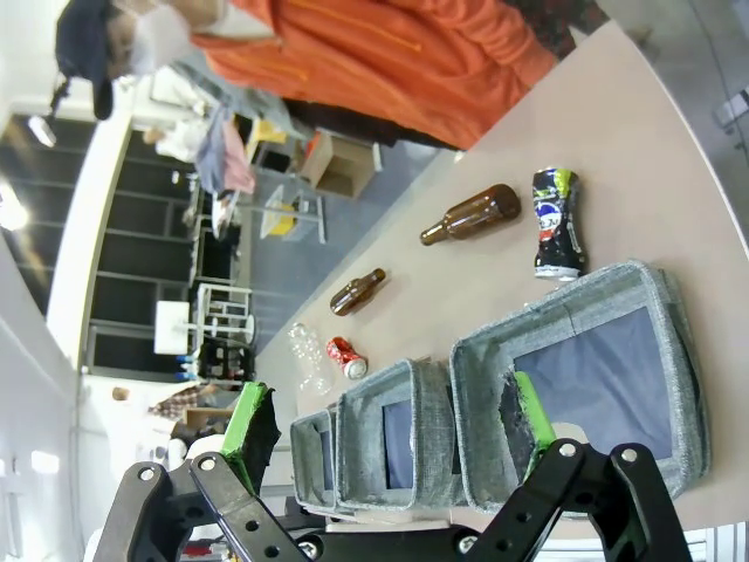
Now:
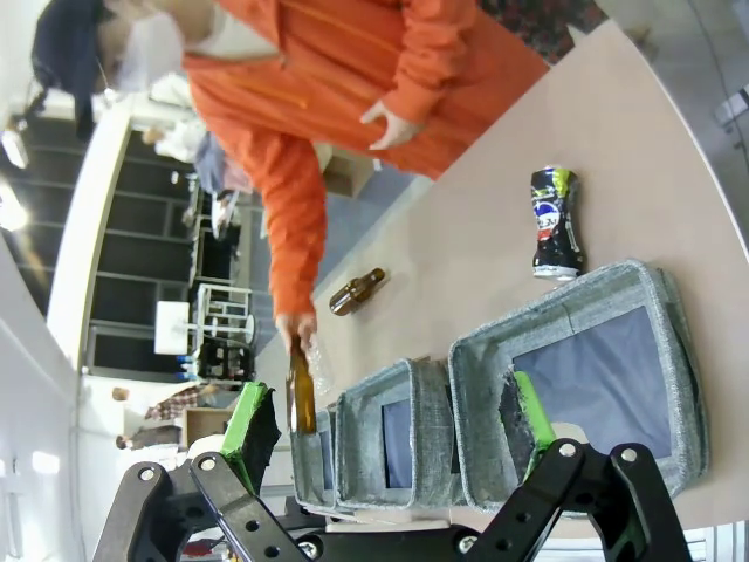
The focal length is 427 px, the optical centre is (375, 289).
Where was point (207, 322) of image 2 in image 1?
[207, 322]
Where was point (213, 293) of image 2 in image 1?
[213, 293]
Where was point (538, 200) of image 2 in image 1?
[540, 201]
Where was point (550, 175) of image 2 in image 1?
[552, 175]
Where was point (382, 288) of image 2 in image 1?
[383, 288]
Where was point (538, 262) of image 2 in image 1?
[540, 263]
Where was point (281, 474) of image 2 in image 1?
[281, 474]
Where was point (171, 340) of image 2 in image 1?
[171, 340]
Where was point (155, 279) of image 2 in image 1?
[155, 279]
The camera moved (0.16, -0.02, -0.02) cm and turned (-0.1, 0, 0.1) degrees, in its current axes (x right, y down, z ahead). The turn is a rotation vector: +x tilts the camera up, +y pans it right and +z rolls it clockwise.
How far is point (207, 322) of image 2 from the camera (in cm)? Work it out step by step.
In image 1: (207, 322)
Lens distortion: too large to triangulate
Depth by eye ~ 442.2 cm
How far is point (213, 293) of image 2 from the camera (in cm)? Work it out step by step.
In image 1: (213, 293)
Lens distortion: too large to triangulate
Depth by eye ~ 466.9 cm
